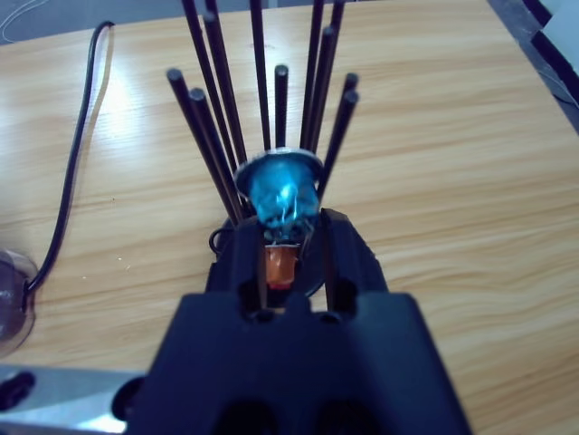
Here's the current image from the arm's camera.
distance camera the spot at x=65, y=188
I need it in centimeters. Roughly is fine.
roughly 27 centimeters
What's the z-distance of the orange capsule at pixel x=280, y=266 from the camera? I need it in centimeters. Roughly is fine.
roughly 18 centimeters
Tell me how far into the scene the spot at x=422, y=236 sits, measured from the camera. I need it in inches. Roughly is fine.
roughly 11 inches
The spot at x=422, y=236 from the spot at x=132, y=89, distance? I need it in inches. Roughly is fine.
roughly 15 inches
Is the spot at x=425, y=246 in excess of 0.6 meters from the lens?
no
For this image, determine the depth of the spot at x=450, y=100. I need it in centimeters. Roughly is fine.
roughly 33 centimeters
